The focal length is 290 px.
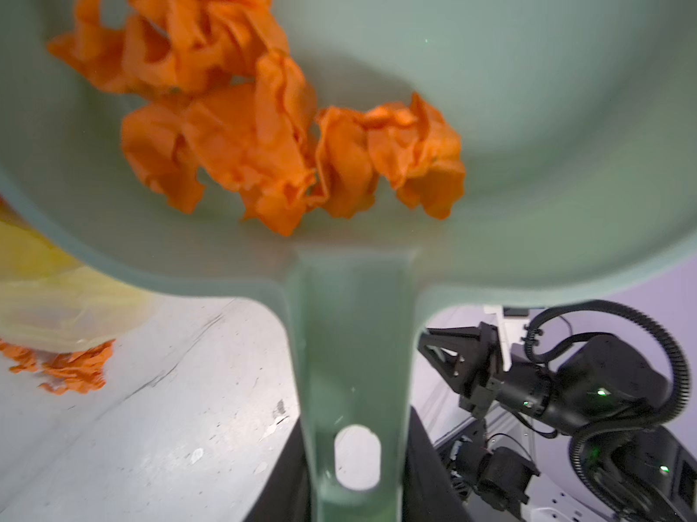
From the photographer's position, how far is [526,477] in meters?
0.484

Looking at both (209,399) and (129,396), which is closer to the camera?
(129,396)

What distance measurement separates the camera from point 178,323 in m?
0.342

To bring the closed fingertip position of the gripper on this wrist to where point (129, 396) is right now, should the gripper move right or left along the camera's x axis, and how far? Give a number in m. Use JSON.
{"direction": "left", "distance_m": 0.230}

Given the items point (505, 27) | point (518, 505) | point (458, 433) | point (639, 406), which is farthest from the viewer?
point (458, 433)

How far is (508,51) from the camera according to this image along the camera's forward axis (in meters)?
0.063

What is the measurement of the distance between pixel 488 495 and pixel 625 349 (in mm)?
361

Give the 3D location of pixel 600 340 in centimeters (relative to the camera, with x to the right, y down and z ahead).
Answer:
(25.7, 7.6, 28.9)

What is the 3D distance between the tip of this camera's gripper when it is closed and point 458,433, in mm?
623

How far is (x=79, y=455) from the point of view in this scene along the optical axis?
0.972 ft

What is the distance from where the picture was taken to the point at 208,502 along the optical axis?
35.7 centimetres

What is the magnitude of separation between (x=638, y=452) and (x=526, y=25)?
41.5 cm

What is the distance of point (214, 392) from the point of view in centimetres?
36.1

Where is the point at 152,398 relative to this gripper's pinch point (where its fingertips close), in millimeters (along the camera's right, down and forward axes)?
(-214, 89, 233)

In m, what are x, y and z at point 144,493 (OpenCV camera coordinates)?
(-0.215, 0.230, 0.324)

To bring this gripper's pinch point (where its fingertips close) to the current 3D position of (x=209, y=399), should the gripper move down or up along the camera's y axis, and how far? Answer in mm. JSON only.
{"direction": "down", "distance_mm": 104}

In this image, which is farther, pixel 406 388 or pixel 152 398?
pixel 152 398

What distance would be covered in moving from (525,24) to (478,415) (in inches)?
14.41

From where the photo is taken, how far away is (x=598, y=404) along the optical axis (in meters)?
0.278

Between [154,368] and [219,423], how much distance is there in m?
0.099

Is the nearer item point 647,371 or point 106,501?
point 647,371

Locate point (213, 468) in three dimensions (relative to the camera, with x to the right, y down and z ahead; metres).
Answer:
(-0.159, 0.230, 0.359)

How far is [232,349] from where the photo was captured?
372 mm

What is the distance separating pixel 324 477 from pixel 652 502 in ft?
1.348

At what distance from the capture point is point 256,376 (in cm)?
38.8

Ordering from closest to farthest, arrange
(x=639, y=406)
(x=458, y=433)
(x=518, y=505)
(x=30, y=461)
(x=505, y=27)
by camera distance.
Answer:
(x=505, y=27)
(x=639, y=406)
(x=30, y=461)
(x=518, y=505)
(x=458, y=433)

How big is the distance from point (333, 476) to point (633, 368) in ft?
1.141
